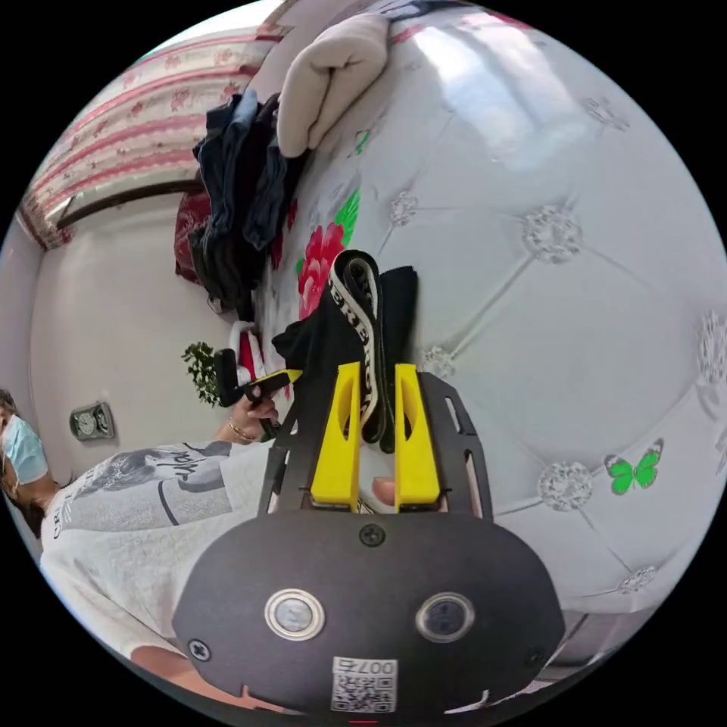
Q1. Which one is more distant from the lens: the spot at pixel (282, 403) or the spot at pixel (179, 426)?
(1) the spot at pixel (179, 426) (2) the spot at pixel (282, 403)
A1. (1) the spot at pixel (179, 426)

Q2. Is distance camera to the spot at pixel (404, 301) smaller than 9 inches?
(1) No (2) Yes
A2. (2) Yes

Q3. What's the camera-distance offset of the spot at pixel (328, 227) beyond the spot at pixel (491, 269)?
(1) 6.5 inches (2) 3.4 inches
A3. (1) 6.5 inches

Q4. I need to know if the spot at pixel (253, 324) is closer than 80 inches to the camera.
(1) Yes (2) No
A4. (1) Yes

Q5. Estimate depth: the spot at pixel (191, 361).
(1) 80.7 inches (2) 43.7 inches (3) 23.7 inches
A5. (2) 43.7 inches

